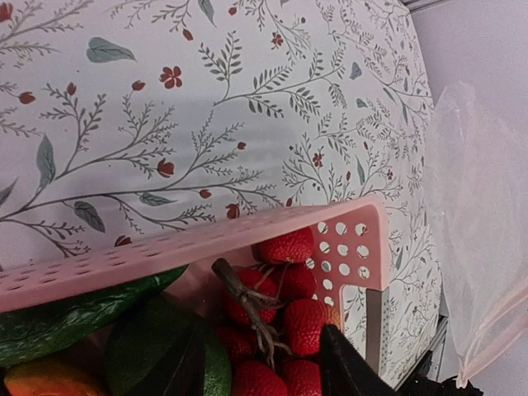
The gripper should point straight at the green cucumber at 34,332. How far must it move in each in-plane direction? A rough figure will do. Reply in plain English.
The lateral and vertical move bringing the gripper in line with the green cucumber at 34,332 is 10 centimeters left and 0 centimeters down.
